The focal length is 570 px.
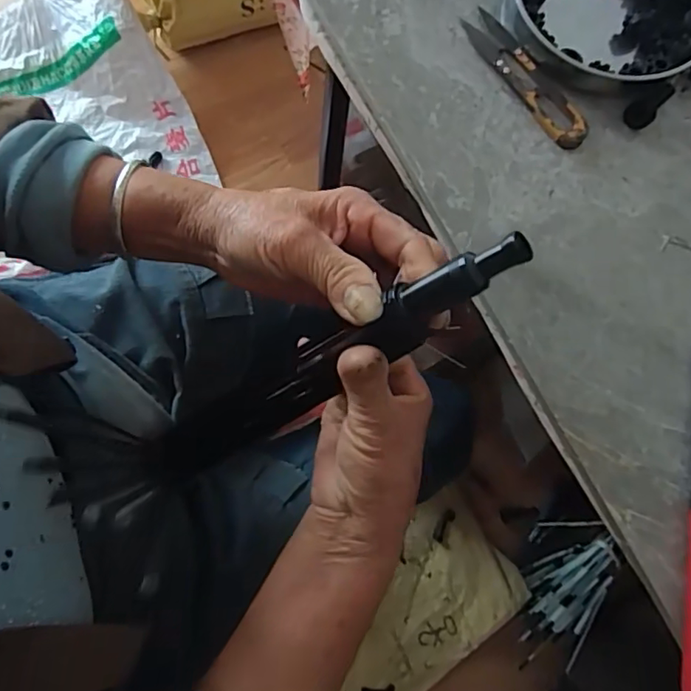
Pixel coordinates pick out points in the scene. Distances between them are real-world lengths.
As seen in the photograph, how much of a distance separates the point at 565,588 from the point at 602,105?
0.922 metres

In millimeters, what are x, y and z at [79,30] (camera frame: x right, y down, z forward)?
(-563, -667, 1145)

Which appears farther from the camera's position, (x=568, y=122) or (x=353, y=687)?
(x=353, y=687)

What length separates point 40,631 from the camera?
8.46 inches

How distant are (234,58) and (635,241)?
1149 millimetres

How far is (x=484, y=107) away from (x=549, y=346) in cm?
16.8

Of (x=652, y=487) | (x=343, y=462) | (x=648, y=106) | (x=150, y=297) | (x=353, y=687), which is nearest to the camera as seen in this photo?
(x=343, y=462)

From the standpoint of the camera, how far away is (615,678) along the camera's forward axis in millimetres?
872

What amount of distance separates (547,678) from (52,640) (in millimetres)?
1038

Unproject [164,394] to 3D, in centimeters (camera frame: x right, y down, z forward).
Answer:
(-15.5, 4.1, 48.2)

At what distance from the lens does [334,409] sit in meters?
0.363

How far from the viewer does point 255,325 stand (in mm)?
508

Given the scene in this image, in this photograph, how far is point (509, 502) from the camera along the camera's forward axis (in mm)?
1130

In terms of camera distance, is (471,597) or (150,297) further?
(471,597)

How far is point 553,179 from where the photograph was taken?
0.381m

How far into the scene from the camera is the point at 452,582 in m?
1.086

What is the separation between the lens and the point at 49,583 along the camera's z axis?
0.239 metres

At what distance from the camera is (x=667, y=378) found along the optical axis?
1.198 feet

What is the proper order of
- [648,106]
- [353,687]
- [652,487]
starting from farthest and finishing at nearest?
[353,687] > [648,106] > [652,487]

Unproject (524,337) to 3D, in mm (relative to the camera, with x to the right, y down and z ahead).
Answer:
(110, -6, 360)

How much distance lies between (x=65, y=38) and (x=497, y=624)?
1.457 meters

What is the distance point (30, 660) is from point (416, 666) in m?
1.008

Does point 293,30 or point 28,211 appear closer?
point 28,211
